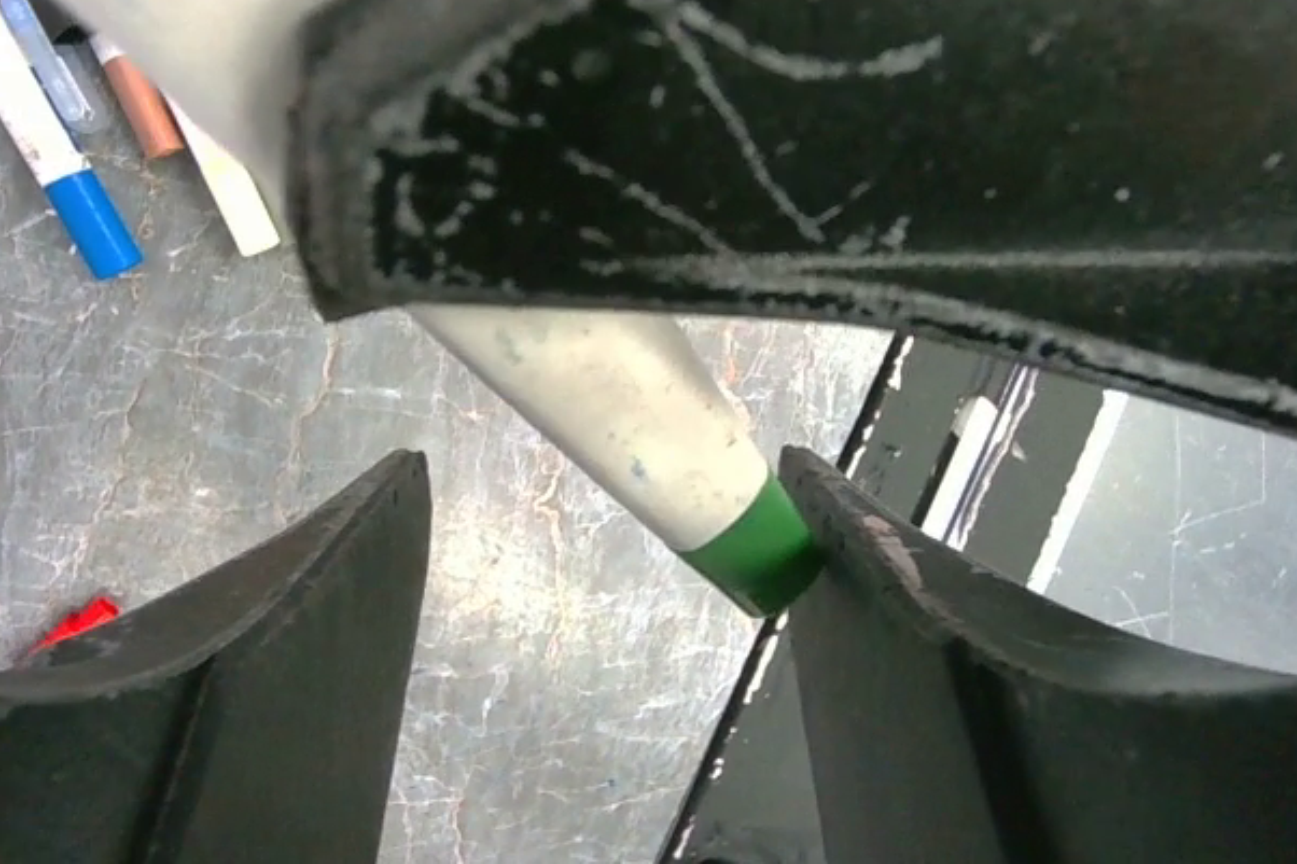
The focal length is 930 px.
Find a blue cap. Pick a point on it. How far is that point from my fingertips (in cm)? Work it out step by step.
Where the fingertips would meet: at (599, 466), depth ≈ 14.9 cm
Blue cap: at (80, 201), depth ≈ 27.2 cm
Forward = object depth − fingertip depth = 27.2 − 14.9 = 12.3 cm
Right of the fingertips ≈ -15.4 cm
Down from the fingertips ≈ -6.2 cm
Distance = √(forward² + right² + down²) = √(12.3² + (-15.4)² + (-6.2)²) = 20.7 cm
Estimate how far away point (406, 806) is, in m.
0.338
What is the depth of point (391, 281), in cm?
5.1
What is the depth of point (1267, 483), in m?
0.479
